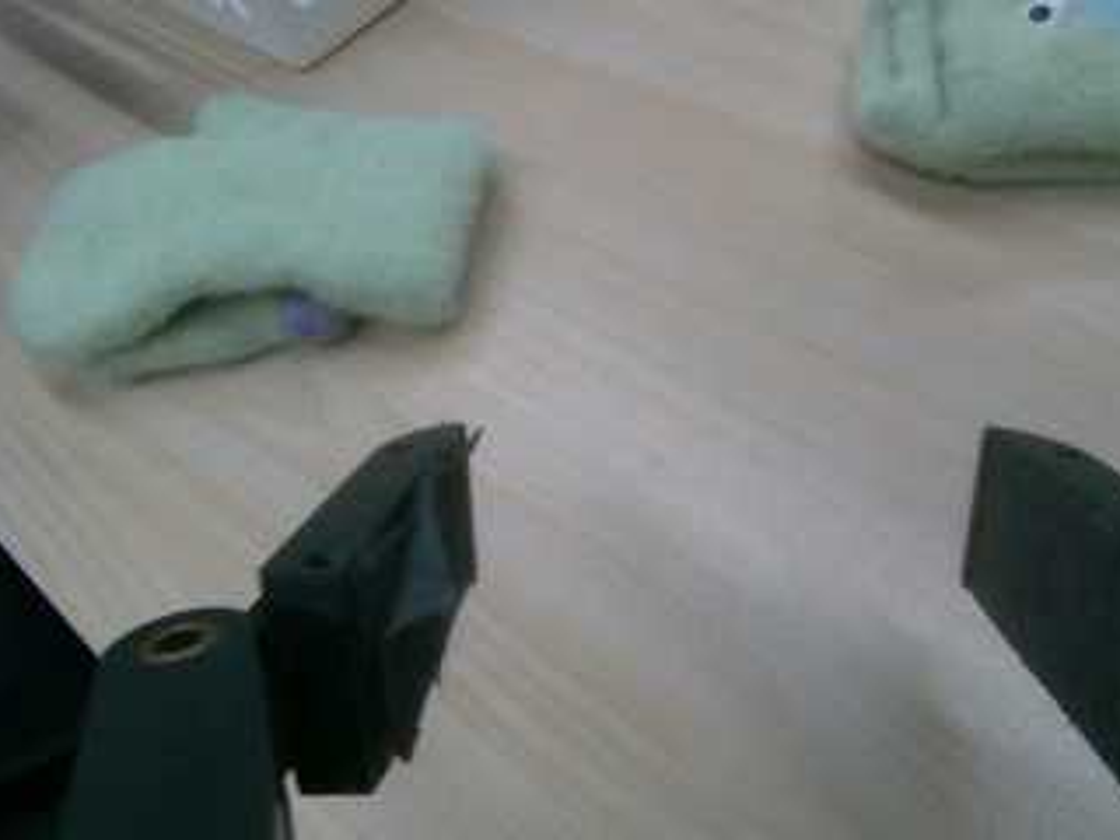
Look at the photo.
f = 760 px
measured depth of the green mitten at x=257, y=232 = 17 cm.
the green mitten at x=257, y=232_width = 11 cm.
